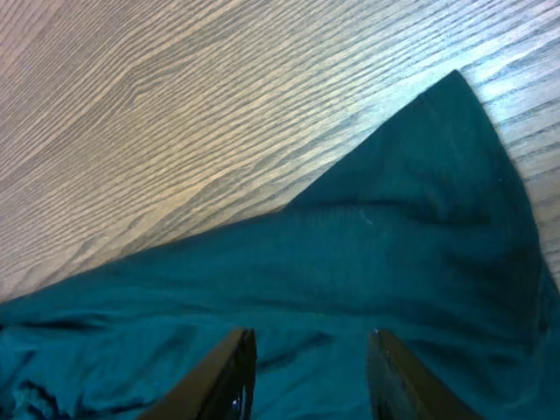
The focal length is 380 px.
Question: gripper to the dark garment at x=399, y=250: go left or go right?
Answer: right

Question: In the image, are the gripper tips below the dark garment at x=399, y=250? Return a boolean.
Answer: true

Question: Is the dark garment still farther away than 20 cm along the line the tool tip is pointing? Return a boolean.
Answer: false

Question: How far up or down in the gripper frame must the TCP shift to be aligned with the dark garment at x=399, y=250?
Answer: down by 3.4 cm

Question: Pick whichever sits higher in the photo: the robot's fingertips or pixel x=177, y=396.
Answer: the robot's fingertips

